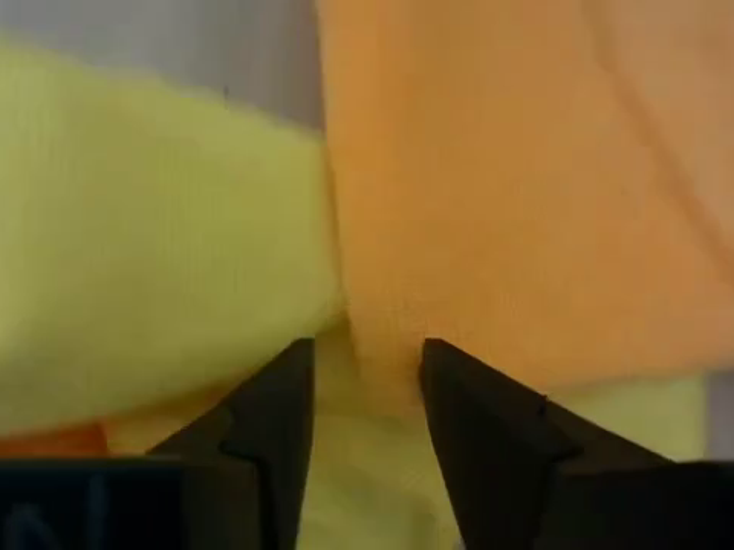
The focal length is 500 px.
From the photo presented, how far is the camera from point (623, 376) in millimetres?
138

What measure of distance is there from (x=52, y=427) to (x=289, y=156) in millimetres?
85

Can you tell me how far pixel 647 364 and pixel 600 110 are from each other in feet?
0.263

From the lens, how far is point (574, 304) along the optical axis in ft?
0.460

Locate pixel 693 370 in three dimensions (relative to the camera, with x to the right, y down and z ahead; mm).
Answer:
(94, 28, 148)

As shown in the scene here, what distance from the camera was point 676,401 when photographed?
15.1cm

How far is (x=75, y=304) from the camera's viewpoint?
0.312ft

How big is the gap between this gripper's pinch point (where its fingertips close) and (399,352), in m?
0.016

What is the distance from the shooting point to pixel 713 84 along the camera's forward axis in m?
0.173

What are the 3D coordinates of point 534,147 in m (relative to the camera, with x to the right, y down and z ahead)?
(0.050, -0.039, 0.154)

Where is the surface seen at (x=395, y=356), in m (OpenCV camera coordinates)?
(0.007, 0.020, 0.124)

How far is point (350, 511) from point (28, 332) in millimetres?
84

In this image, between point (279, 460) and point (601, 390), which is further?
point (601, 390)

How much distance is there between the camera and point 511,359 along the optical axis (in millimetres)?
131

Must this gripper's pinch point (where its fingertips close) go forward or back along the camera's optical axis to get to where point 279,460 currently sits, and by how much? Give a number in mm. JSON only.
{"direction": "back", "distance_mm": 41}

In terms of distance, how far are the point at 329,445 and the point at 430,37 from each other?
126 millimetres

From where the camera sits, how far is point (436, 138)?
5.77 inches

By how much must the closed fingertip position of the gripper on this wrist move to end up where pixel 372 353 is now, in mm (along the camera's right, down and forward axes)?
(-1, 0, 14)

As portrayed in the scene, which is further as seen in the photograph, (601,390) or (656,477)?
(601,390)

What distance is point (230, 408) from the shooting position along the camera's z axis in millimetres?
70

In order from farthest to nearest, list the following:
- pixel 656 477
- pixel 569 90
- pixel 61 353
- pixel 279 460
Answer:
pixel 569 90
pixel 61 353
pixel 279 460
pixel 656 477

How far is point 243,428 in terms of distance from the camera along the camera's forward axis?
6.4 centimetres

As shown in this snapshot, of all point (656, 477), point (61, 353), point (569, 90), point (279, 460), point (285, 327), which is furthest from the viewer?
point (569, 90)

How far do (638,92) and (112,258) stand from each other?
16.7cm

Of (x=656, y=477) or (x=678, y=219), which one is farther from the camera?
(x=678, y=219)

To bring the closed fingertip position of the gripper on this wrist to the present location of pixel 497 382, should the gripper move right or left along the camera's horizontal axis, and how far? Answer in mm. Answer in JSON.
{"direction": "right", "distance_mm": 19}

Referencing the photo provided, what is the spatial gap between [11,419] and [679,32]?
0.754 feet
